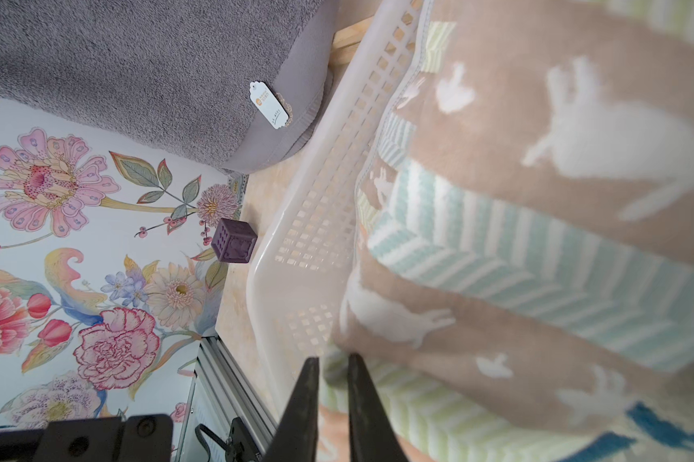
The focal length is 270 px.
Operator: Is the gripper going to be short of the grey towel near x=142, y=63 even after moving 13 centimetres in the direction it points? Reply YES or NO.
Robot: YES.
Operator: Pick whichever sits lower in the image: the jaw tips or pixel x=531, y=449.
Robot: Pixel x=531, y=449.
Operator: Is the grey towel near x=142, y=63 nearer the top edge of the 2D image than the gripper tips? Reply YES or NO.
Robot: YES.
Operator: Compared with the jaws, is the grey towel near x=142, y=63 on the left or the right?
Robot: left
